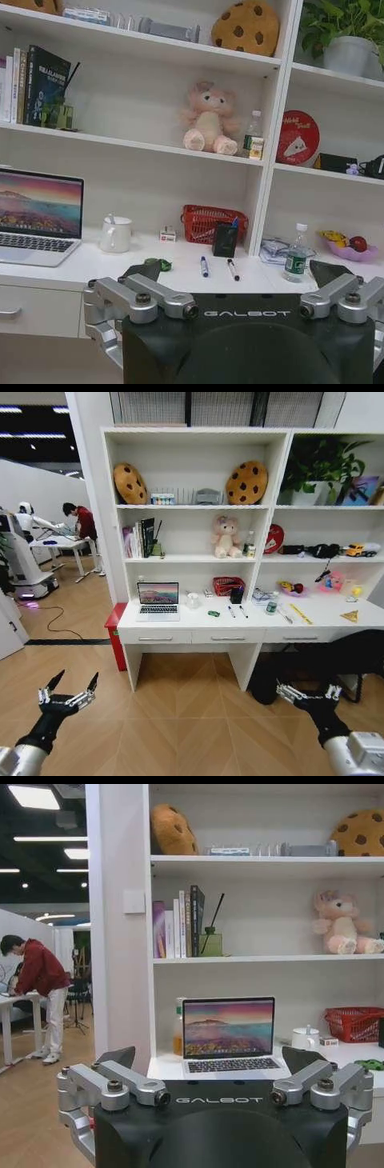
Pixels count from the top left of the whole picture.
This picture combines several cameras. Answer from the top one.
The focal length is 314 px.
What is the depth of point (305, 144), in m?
1.271
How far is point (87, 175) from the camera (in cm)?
126.4
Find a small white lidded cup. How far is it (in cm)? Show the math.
Location: (117, 233)
Edge pixels: (113, 252), (119, 216)
Apparent span = √((119 - 113)² + (252 - 216)²) = 36 px
Physical span ≈ 11.7 cm
Distance = focal length · physical span / apparent span = 314 · 11.7 / 36 = 102.0 cm
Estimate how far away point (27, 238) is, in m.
0.935
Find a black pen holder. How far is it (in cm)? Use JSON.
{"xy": [225, 238], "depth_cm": 107.1}
